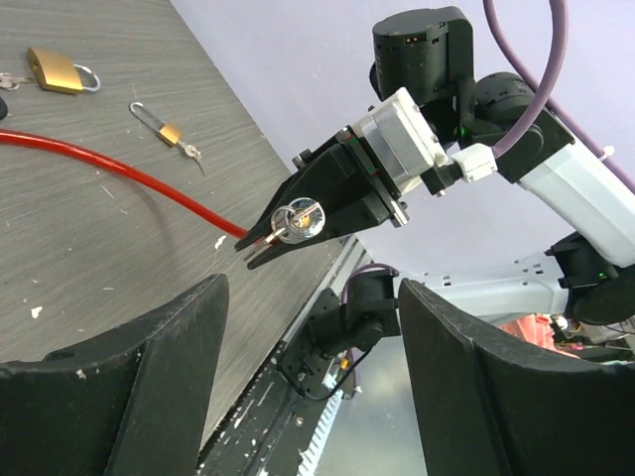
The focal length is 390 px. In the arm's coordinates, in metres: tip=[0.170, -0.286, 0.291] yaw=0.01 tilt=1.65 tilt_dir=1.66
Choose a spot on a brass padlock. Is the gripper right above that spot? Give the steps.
Brass padlock: pixel (56, 73)
Where the gripper would land: (34, 446)
Gap right in the image ≈ -0.158 m, after correcting for the viewing angle (in raw pixels, the point is right of the landing spot)
Gap up in the image ≈ 0.335 m
Image right, in the arm's axes = (cos(yaw), sin(yaw)) = (cos(0.01), sin(0.01)) = (1.000, 0.010)
Image up, in the arm's axes = (-sin(yaw), cos(yaw)) = (-0.010, 1.000)
Move = gap right × image right + gap up × image up = -0.158 × (1.000, 0.010) + 0.335 × (-0.010, 1.000) = (-0.161, 0.333) m
Goal = tip + move = (0.170, -0.286) + (-0.161, 0.333) = (0.009, 0.047) m
Distance to move = √((-0.161)² + 0.333²) = 0.370 m
Lined up (within 0.02 m)? 0.370 ≥ 0.02, so no
